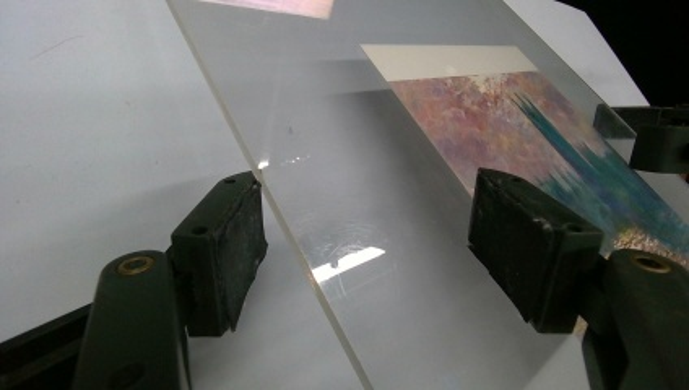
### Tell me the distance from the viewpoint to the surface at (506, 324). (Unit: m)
Roughly 0.161 m from the viewpoint.

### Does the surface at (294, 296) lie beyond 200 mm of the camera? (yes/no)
no

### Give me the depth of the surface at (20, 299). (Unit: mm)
Its depth is about 86 mm.

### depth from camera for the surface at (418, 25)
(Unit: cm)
22.6 cm, roughly.

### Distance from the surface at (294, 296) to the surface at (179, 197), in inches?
2.0 in or so.

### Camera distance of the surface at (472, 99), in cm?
The surface at (472, 99) sits about 15.9 cm away.

